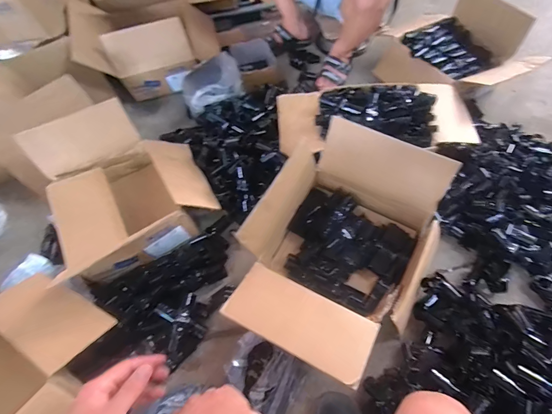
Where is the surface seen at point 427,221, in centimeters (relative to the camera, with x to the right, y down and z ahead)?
(36.3, 3.5, 74.5)

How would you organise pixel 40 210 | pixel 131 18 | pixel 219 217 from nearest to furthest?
pixel 219 217, pixel 40 210, pixel 131 18

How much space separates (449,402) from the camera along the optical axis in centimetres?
35.4

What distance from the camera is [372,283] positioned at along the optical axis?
0.763 m

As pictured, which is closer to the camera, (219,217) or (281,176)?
(281,176)

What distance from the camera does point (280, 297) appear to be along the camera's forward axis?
0.696 m

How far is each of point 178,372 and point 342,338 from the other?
396 millimetres

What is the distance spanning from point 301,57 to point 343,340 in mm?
1230

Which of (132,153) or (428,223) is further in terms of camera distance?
(132,153)

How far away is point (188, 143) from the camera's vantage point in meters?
1.093

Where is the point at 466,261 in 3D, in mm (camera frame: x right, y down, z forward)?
(506, 145, 814)

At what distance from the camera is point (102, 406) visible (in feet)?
1.382

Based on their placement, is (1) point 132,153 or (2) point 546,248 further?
(1) point 132,153

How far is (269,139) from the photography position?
99.0 centimetres

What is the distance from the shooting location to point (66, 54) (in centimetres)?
118.5

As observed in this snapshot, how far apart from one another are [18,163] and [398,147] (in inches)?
46.57

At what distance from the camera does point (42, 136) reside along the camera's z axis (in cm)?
92.7

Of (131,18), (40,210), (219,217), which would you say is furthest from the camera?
(131,18)

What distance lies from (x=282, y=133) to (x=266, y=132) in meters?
0.050

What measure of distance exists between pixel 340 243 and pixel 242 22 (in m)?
1.294

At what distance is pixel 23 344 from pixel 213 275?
1.274 ft

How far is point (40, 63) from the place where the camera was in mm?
1145

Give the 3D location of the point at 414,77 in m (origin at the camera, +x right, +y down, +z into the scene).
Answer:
(0.498, -0.464, 1.122)
